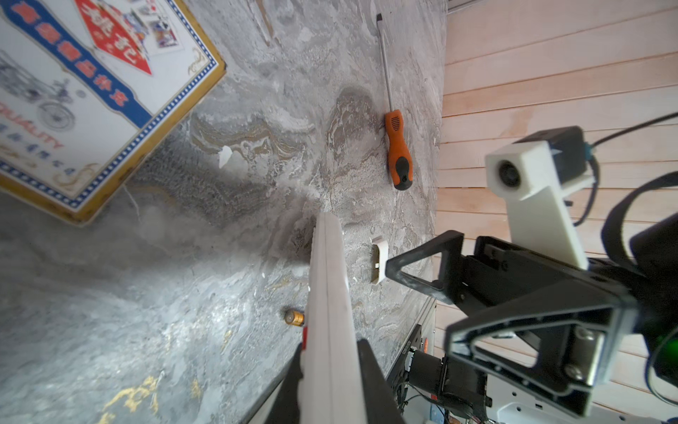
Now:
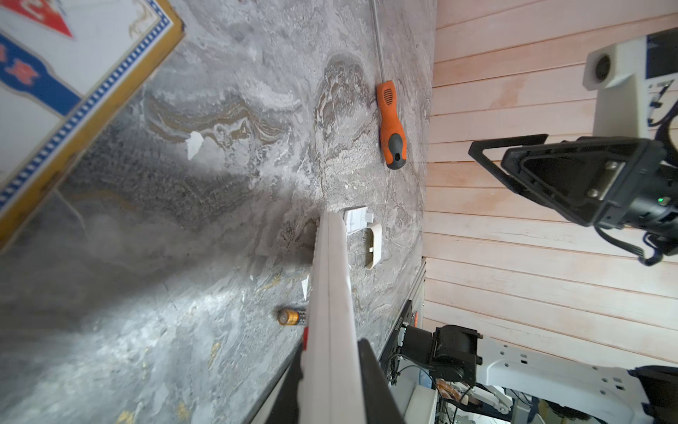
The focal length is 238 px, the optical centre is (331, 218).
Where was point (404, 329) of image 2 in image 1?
[412, 353]
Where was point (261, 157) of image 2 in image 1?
[278, 170]
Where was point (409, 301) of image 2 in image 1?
[418, 326]
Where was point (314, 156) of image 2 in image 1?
[324, 173]
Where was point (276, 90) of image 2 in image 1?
[293, 115]
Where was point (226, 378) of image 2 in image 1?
[234, 366]
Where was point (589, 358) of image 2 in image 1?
[618, 403]
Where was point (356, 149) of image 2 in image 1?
[364, 170]
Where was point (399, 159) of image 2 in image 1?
[405, 180]
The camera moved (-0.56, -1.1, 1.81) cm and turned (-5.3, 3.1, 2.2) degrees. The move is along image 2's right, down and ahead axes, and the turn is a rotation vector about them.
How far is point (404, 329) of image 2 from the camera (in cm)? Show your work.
In image 1: (412, 353)
Lens distortion: small, but non-square pixels can throw off triangulation
Estimated depth ≈ 49.5 cm
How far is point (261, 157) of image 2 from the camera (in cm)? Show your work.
In image 1: (278, 170)
Lens distortion: small
Corrected for the turn = (278, 170) rotated by (5.3, -3.1, -2.2) degrees = (261, 148)
Parallax in y = 148 − 157 = -9 px, too small to triangulate
Estimated depth ≈ 14.8 cm
